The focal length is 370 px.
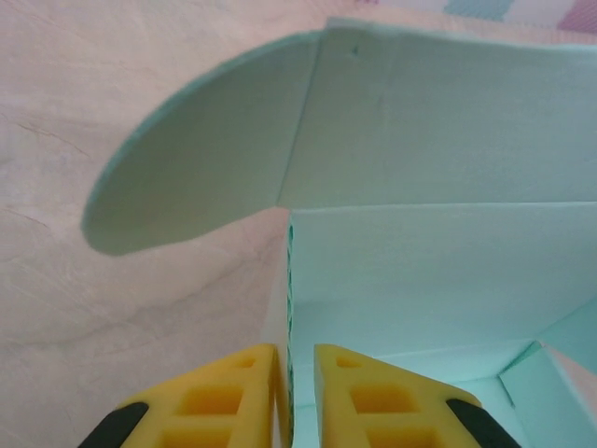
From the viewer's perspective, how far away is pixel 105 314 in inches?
7.30

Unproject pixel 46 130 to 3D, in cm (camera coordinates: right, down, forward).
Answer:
(-16.1, -6.2, 23.6)

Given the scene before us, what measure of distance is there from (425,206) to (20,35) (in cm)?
32.9

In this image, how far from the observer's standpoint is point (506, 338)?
178 millimetres

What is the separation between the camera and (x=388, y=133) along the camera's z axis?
7.9cm

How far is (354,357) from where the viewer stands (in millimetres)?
82

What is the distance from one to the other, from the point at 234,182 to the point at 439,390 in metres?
0.059

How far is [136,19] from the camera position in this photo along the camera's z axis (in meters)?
0.312

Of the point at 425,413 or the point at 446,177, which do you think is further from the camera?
the point at 446,177

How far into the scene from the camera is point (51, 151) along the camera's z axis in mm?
228

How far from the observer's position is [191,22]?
0.324 m

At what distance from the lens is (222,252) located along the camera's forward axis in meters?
0.216

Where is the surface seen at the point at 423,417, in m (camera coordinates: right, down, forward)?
(0.021, 0.031, 0.059)

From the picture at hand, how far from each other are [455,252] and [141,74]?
0.264 metres

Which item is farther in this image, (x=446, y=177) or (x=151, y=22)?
(x=151, y=22)

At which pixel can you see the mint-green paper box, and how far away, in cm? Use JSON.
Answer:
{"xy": [438, 281], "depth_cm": 13.0}

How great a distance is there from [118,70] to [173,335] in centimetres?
20.8

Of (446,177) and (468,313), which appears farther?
(468,313)
